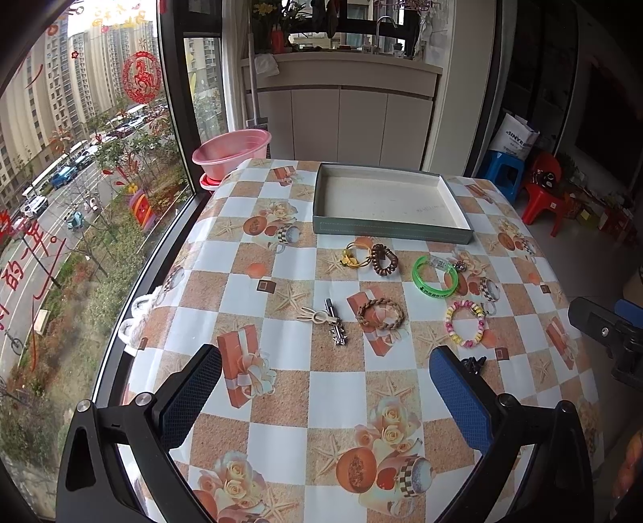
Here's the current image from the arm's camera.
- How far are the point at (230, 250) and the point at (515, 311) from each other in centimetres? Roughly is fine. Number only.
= 48
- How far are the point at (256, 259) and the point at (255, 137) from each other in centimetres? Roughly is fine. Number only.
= 104
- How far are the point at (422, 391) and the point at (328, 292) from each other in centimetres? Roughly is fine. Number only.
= 18
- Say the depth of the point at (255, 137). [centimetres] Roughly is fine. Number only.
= 111
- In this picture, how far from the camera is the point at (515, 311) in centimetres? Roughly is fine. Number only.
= 32
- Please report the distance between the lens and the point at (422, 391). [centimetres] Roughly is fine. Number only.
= 25
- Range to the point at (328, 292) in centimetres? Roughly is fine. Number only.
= 34
